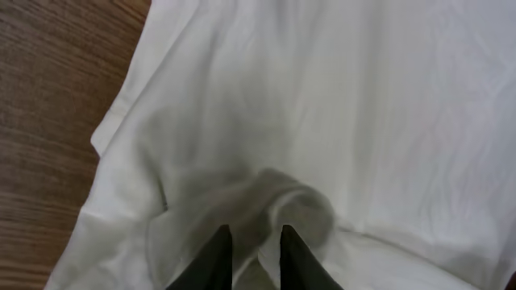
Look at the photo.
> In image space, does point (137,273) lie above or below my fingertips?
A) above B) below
B)
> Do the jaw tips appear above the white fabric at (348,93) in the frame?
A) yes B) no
B)
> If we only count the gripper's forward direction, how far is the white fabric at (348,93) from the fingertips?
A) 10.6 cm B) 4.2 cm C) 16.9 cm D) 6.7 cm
A)
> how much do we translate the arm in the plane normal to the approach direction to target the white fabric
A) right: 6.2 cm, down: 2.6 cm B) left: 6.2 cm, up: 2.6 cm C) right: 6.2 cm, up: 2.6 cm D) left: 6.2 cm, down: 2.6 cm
C)
